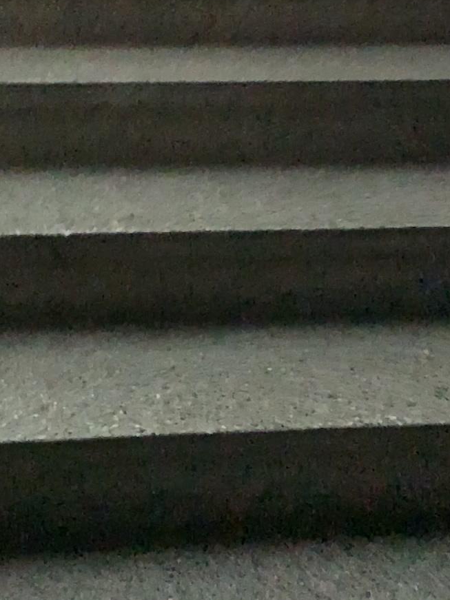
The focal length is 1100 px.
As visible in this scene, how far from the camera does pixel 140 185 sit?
1.81m

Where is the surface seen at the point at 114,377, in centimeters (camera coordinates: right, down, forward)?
(-16, 11, 155)

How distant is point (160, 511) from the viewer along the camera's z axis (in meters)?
1.50

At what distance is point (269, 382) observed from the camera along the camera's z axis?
156 centimetres

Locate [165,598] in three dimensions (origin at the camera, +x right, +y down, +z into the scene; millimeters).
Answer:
(-73, 360, 1379)

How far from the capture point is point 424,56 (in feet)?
6.94

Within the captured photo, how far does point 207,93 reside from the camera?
6.22ft

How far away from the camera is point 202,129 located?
1925 millimetres

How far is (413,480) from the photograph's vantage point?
1.55m

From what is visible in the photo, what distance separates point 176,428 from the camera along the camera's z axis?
1.45 m

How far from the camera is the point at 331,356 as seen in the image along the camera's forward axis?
5.37ft

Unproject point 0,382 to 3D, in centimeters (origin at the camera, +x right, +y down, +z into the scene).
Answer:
(-31, 11, 153)
